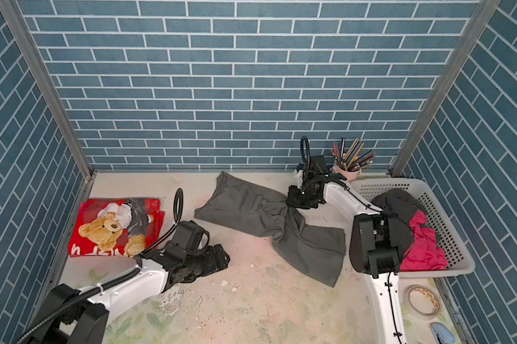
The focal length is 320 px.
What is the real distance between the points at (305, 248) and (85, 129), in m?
0.842
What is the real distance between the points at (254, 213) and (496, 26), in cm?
81.1
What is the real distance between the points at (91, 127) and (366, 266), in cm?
96.5
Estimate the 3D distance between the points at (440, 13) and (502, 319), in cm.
79.3
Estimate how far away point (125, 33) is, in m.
0.875
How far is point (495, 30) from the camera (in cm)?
81.7
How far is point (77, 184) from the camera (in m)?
1.213
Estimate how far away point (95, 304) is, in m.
0.470
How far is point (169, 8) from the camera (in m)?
0.830
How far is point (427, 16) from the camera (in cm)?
84.8
